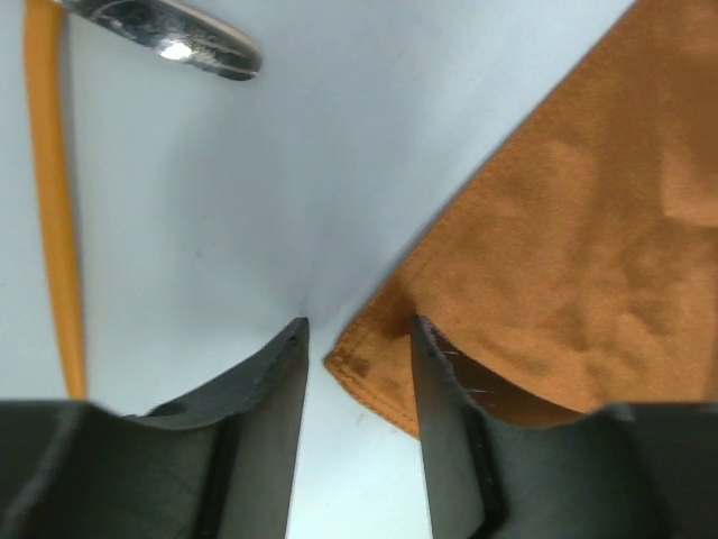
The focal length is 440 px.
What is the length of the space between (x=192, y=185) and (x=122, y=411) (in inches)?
3.48

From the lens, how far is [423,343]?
11.5cm

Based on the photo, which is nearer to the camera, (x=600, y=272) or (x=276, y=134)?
(x=276, y=134)

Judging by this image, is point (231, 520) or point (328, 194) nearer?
point (231, 520)

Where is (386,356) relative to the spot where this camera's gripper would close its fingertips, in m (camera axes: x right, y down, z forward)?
(0.012, 0.011, 0.006)

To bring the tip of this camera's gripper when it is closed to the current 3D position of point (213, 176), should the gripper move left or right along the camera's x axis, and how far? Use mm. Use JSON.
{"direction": "left", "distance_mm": 42}

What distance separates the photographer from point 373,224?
14.1 centimetres

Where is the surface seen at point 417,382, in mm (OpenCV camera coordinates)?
(17, 29, 119)

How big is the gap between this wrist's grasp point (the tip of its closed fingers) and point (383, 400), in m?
0.033

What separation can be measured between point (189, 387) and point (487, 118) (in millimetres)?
138

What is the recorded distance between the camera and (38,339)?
144 mm

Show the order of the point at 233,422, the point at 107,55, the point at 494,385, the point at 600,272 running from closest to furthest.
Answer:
1. the point at 233,422
2. the point at 494,385
3. the point at 107,55
4. the point at 600,272

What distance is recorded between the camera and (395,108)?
129 millimetres

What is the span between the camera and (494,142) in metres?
0.135

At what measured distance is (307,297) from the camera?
5.81 inches

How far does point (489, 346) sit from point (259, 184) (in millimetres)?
98

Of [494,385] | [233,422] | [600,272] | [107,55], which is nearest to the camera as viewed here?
[233,422]

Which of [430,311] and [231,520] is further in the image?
[430,311]

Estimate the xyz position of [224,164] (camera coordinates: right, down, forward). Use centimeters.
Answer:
(-4.1, -3.4, 13.1)

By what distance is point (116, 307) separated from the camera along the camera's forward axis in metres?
0.143

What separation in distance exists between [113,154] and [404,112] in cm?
8.8

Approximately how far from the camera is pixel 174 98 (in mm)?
124

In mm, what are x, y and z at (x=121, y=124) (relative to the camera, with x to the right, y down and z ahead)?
(-69, -45, 125)

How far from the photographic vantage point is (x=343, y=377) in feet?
0.516

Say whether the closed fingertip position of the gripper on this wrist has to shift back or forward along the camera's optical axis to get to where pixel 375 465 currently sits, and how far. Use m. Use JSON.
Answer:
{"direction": "forward", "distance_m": 0.024}

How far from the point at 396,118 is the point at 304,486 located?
0.478ft

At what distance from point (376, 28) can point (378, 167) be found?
3.9 centimetres
